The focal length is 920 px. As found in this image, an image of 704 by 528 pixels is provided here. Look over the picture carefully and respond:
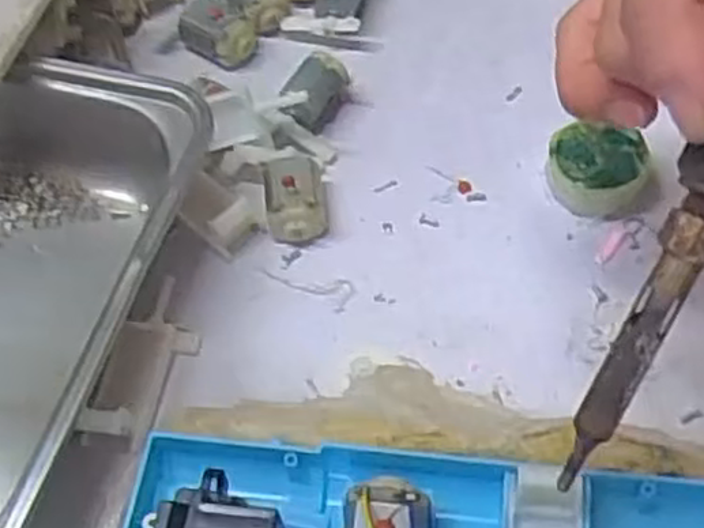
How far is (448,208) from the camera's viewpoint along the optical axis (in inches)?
12.52

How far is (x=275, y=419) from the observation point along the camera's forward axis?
0.785 feet

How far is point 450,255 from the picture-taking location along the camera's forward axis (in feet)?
1.008

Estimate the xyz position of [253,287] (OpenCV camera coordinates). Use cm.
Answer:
(-3.2, 0.8, 30.3)

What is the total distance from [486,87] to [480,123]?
0.064ft

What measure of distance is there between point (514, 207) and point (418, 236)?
0.034 meters

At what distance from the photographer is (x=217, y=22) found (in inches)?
13.70

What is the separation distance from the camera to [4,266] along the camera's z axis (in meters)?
0.308

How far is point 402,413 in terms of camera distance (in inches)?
9.08

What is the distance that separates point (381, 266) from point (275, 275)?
35 mm

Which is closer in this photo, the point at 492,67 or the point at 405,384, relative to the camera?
the point at 405,384

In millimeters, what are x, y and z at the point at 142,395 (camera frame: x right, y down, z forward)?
(-63, 40, 280)

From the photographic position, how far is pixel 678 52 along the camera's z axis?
0.533ft

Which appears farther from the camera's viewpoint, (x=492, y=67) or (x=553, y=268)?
(x=492, y=67)

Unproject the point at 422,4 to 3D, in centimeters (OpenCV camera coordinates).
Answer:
(2.9, -10.5, 37.5)

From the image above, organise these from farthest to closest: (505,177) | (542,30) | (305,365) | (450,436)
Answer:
(542,30) → (505,177) → (305,365) → (450,436)

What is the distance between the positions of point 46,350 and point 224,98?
0.332ft

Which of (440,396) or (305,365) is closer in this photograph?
(440,396)

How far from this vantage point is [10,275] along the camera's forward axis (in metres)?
0.306

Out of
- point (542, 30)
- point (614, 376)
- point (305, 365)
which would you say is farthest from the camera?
point (542, 30)

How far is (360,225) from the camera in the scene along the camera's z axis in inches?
12.39

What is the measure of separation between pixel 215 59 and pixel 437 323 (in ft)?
0.453

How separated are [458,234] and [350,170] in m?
0.046
